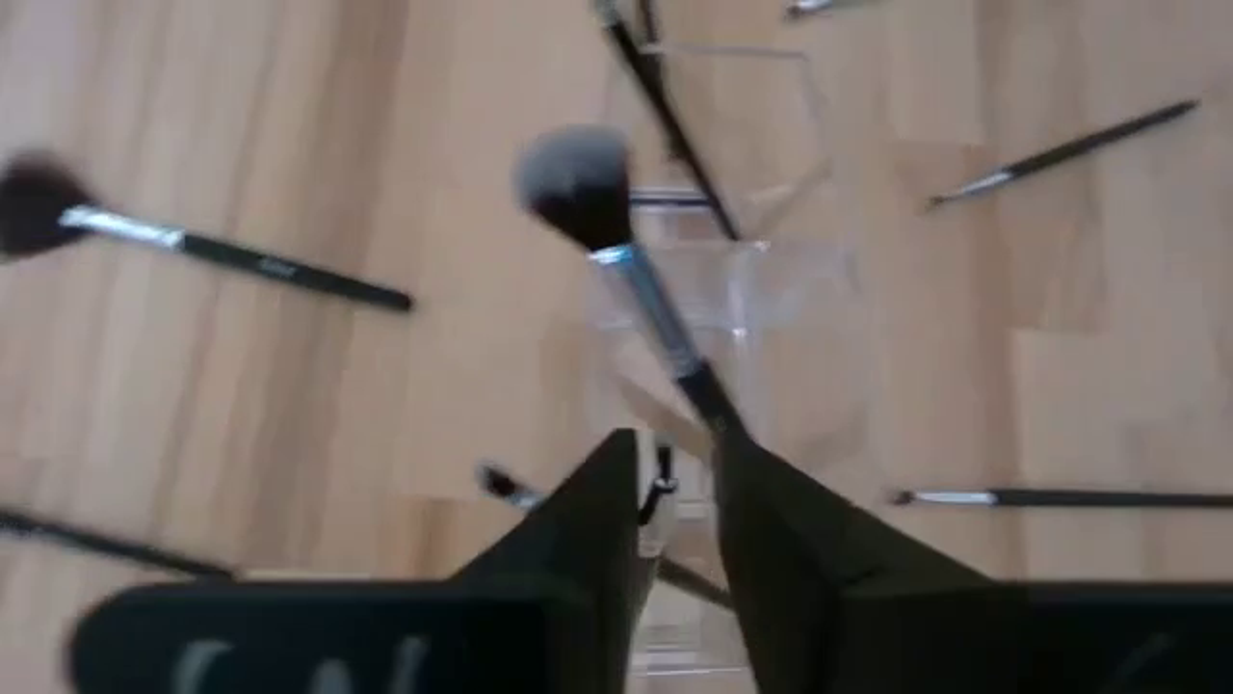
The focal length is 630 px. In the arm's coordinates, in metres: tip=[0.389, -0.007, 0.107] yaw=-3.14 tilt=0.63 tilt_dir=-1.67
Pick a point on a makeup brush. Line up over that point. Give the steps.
Makeup brush: at (646, 307)
Where the gripper would land: (627, 497)
Gap right in the picture ≈ -0.003 m
Gap up in the picture ≈ 0.035 m
Picture right, in the arm's axes = (cos(yaw), sin(yaw)) = (cos(-3.14), sin(-3.14)) = (-1.000, -0.002)
Picture up, in the arm's axes = (-sin(yaw), cos(yaw)) = (0.002, -1.000)
Move = gap right × picture right + gap up × picture up = -0.003 × (-1.000, -0.002) + 0.035 × (0.002, -1.000) = (0.003, -0.035) m
Goal = tip + move = (0.389, -0.007) + (0.003, -0.035) = (0.392, -0.042) m
Distance to move = √(0.003² + (-0.035)²) = 0.035 m
Already lined up (within 0.02 m)? 0.035 ≥ 0.02, so no
